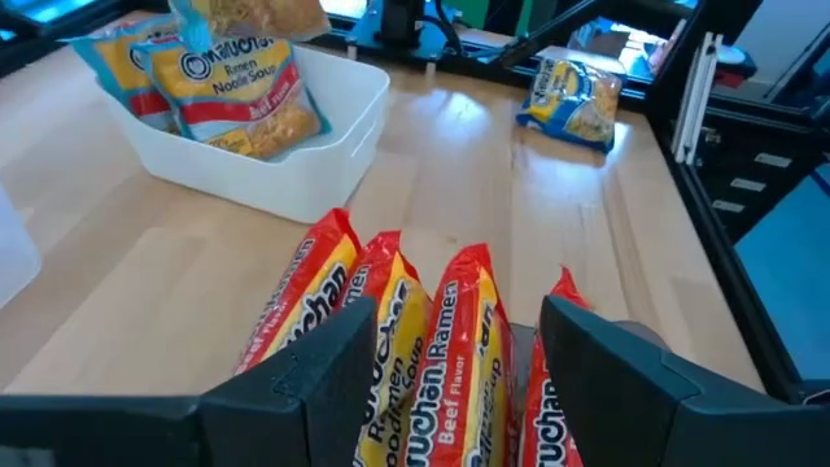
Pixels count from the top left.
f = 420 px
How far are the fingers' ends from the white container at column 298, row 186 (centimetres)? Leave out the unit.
24.8
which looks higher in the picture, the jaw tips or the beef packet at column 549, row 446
the jaw tips
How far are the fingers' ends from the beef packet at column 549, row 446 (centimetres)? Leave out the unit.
8.8
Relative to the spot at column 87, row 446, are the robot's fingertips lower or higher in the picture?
higher
